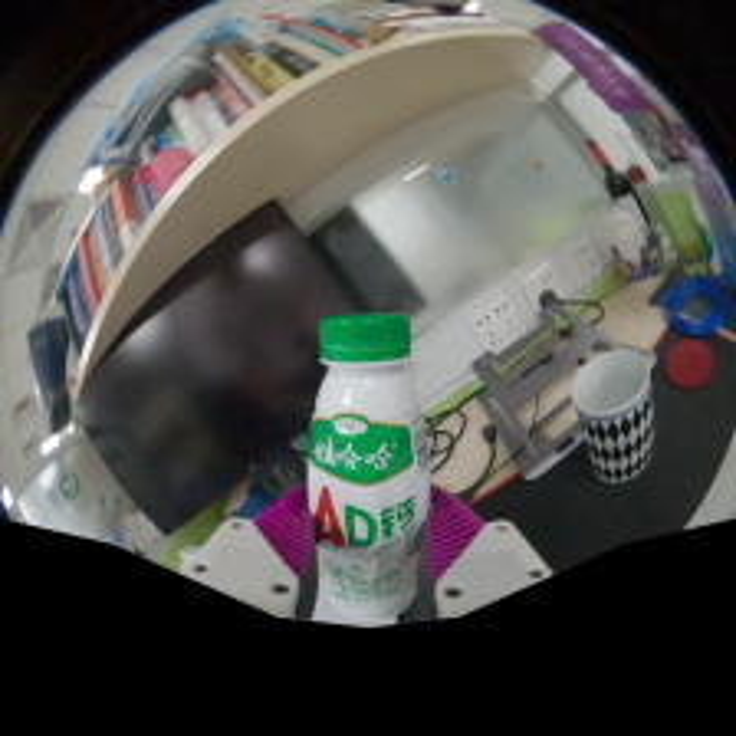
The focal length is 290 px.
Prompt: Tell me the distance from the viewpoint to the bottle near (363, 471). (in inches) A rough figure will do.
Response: 4 in from the camera.

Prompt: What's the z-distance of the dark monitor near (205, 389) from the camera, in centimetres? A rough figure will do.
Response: It's about 38 cm away.

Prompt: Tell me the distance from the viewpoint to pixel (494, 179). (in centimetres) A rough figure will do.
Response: 40 cm.

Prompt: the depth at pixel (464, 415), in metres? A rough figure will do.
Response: I'd say 0.44 m.

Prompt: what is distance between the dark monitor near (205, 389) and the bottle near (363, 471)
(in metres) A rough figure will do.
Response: Somewhere around 0.38 m.

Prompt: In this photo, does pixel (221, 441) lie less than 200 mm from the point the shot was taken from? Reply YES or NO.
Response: NO

